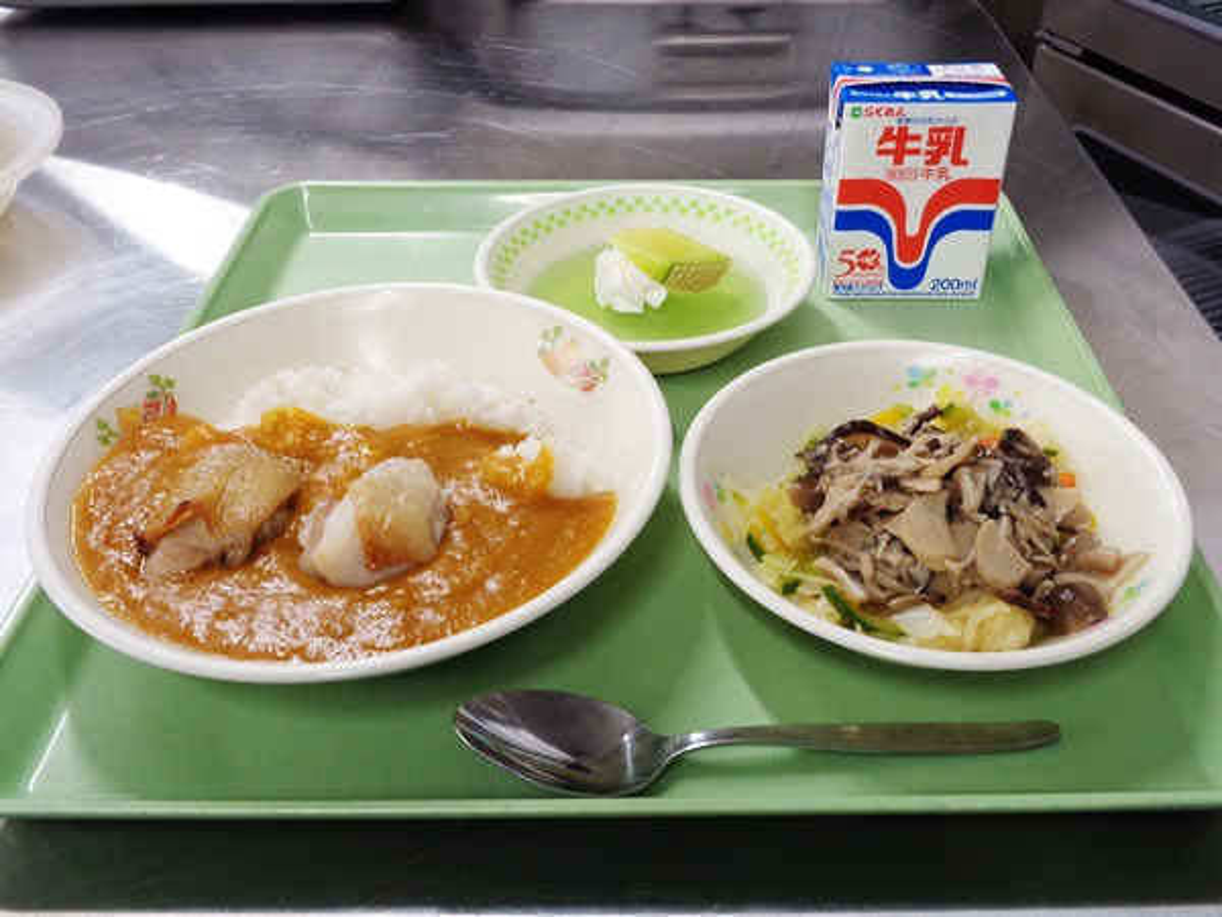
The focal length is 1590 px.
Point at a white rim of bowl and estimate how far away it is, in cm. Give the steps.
Location: (369, 663)
Edges: (39, 577), (669, 449)
Size in the image = sqrt((669 - 39)^2 + (577 - 449)^2) = 643 px
Physical size ≈ 19.0 cm
Depth = focal length * physical size / size in the image = 1590 * 19.0 / 643 = 47.0 cm
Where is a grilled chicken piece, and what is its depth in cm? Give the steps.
Location: (216, 510)
Edges: (141, 567), (288, 461)
Size in the image = sqrt((288 - 141)^2 + (567 - 461)^2) = 181 px
Physical size ≈ 5.9 cm
Depth = focal length * physical size / size in the image = 1590 * 5.9 / 181 = 51.8 cm
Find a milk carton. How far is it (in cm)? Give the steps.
Location: (911, 178)
Edges: (884, 296), (937, 64)
Size in the image = sqrt((937 - 884)^2 + (296 - 64)^2) = 238 px
Physical size ≈ 9.6 cm
Depth = focal length * physical size / size in the image = 1590 * 9.6 / 238 = 64.1 cm
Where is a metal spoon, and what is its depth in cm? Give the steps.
Location: (638, 752)
Edges: (463, 740), (1058, 736)
Size in the image = sqrt((1058 - 463)^2 + (740 - 736)^2) = 595 px
Physical size ≈ 17.5 cm
Depth = focal length * physical size / size in the image = 1590 * 17.5 / 595 = 46.8 cm
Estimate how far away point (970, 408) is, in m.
0.577
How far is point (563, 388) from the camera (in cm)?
59.6
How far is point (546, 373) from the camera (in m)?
0.602
